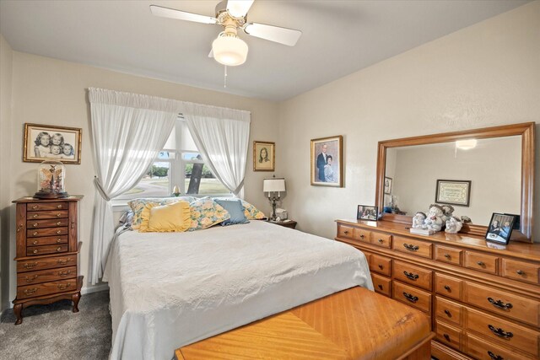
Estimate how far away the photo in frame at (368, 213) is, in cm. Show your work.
Edges: (356, 212), (378, 212)
Physical span ≈ 23.9 cm
Span in pixels = 378 - 356 = 22 px
Focal length ≈ 250 px
Distance = focal length × physical span / span in pixels = 250 × 23.9 / 22 = 271.6 cm
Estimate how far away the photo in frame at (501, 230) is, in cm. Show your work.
Edges: (505, 213), (495, 243)
Physical span ≈ 22.9 cm
Span in pixels = √((505 - 495)² + (243 - 213)²) = 32 px
Distance = focal length × physical span / span in pixels = 250 × 22.9 / 32 = 178.9 cm
